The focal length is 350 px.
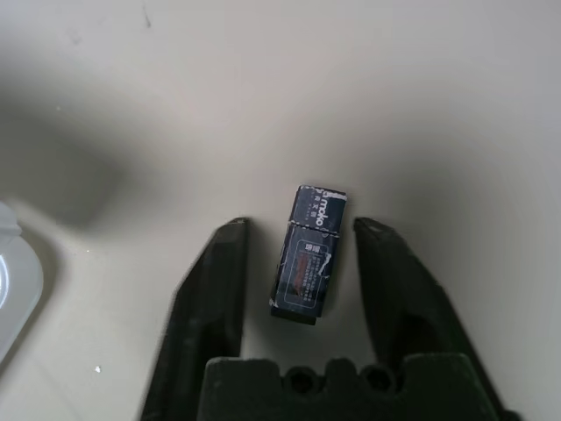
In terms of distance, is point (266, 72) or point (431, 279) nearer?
point (431, 279)

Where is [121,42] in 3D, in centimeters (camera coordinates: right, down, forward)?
(-5.4, -6.0, 12.1)

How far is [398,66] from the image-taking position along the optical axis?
0.119 metres

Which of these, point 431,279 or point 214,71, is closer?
point 431,279

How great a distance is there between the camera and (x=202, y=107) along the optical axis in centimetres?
12.0

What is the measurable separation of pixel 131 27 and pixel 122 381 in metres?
0.121

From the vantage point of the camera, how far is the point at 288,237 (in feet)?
0.355

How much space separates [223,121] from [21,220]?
7.7cm

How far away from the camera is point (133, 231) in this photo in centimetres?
11.7

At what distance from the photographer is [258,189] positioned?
0.383ft

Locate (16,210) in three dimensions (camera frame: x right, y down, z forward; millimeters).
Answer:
(-89, -1, 119)

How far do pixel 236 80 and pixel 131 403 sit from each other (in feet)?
0.371

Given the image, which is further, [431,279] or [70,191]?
[70,191]

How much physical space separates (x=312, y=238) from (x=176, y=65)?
0.076 meters

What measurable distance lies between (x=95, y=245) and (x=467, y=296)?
0.414 ft

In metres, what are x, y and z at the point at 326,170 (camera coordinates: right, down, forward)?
(0.018, -0.014, 0.117)

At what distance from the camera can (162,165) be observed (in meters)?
0.119

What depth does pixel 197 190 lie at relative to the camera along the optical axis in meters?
0.117

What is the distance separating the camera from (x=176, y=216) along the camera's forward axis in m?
0.117

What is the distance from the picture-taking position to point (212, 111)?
11.9 cm

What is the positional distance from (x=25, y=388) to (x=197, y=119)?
0.105m
